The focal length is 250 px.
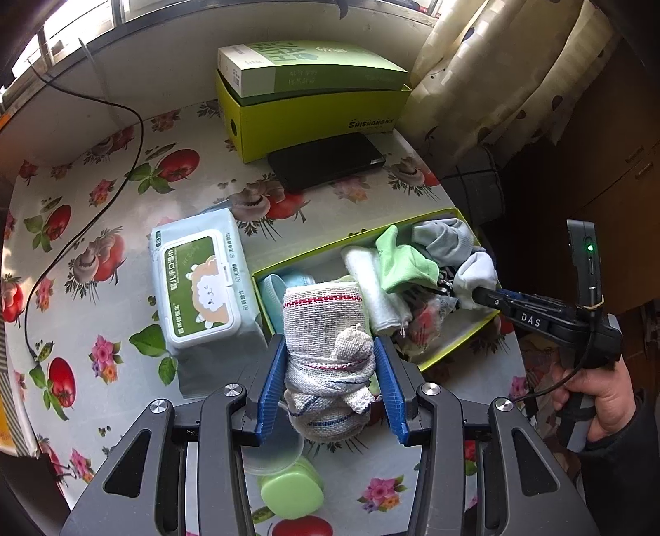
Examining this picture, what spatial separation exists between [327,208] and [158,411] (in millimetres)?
287

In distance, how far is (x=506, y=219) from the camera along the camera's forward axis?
0.771 metres

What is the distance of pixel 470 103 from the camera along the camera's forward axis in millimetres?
331

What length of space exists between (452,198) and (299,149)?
0.451 meters

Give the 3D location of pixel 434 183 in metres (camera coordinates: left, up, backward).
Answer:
(-0.170, 0.149, -0.362)

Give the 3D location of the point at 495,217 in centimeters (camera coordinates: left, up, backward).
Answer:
(-52.1, 18.5, -65.2)

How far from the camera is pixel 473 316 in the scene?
0.287 metres

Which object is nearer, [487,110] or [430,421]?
[430,421]

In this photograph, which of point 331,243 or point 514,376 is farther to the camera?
point 514,376

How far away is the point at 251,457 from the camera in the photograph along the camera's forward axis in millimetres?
155

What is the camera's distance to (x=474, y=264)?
0.263 meters

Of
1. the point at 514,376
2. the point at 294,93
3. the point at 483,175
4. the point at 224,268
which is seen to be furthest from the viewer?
the point at 483,175

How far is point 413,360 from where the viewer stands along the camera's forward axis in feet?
0.824

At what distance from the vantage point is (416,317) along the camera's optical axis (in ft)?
0.781

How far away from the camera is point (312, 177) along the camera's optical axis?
0.313 m

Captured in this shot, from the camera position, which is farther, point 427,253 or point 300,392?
point 427,253

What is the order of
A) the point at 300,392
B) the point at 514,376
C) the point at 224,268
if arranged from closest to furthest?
the point at 300,392 → the point at 224,268 → the point at 514,376

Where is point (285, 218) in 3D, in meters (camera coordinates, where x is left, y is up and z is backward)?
(0.051, 0.069, -0.295)

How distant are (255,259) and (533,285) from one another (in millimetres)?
1026

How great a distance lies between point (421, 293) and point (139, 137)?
1.667ft

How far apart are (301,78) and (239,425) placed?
0.316 meters

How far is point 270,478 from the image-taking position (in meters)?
0.154

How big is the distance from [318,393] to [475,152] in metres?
0.791
